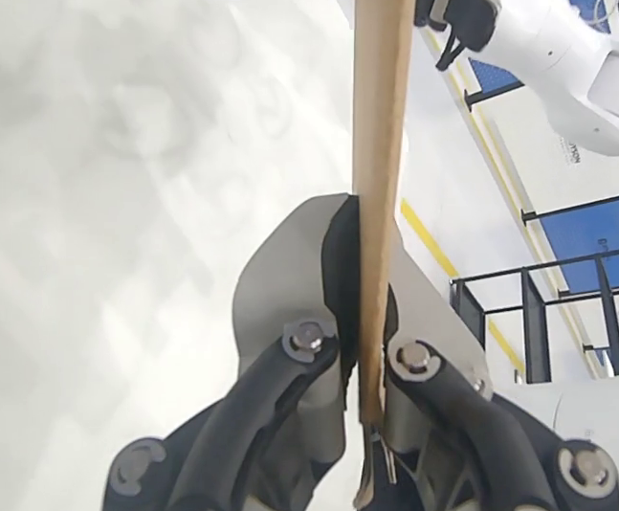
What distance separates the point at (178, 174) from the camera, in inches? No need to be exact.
Looks like 13 inches.
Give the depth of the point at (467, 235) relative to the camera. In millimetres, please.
2710 millimetres, roughly.
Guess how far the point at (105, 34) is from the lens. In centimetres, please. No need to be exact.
Depth: 31 centimetres.
